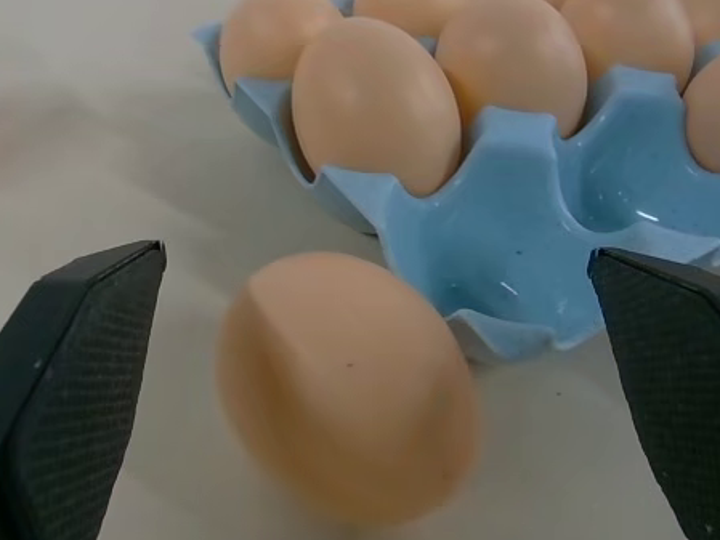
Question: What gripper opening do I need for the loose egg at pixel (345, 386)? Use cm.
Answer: 4.8

